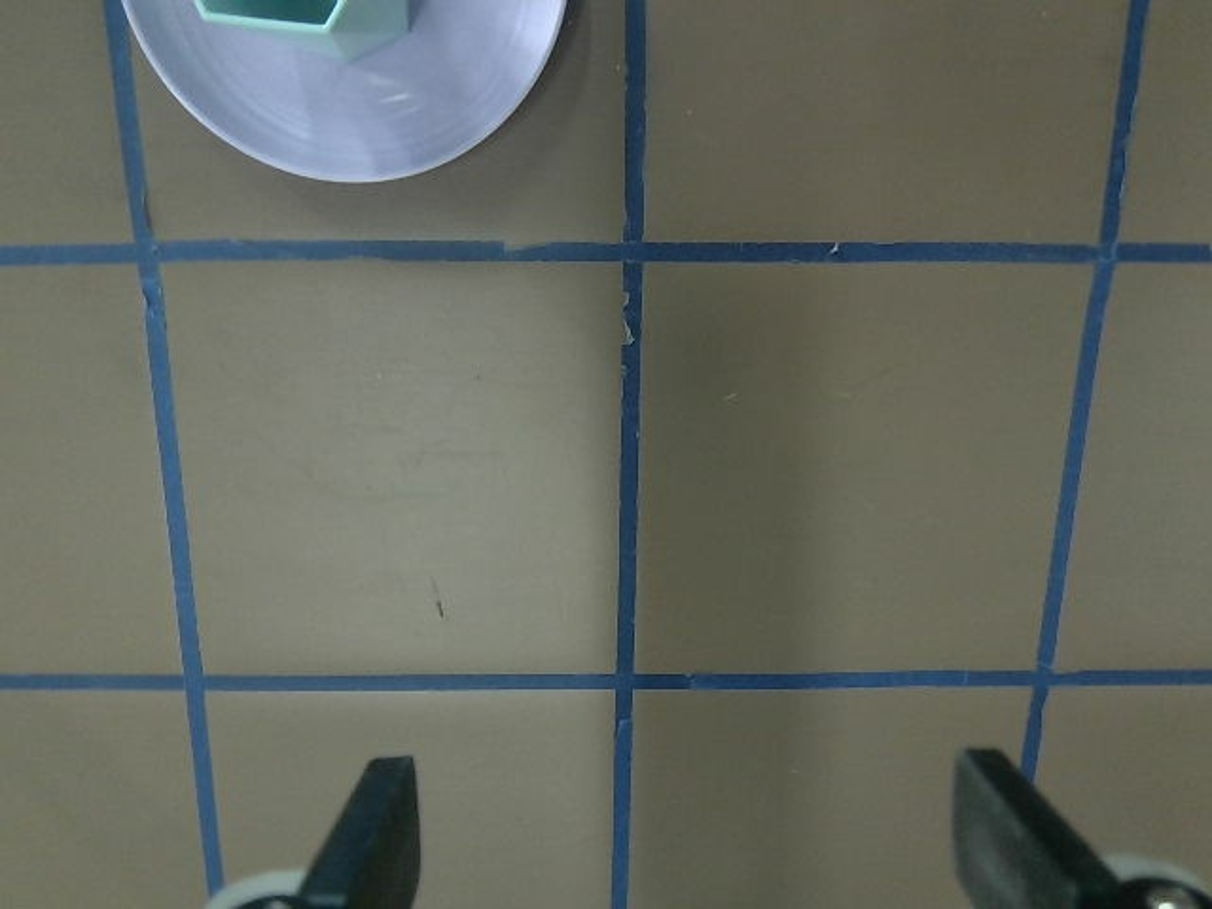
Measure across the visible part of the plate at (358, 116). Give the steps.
Physical span ≈ 15.9 cm
Edge pixels: (171, 90), (527, 90)
Span in pixels = 527 - 171 = 356 px
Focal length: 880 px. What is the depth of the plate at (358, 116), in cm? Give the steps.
Depth = focal length × physical span / span in pixels = 880 × 15.9 / 356 = 39.3 cm
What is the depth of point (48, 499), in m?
0.47
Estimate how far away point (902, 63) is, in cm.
42.2
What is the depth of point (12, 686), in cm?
49.4
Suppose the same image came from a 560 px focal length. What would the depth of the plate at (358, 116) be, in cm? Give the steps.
Depth = focal length × physical span / span in pixels = 560 × 15.9 / 356 = 25.0 cm
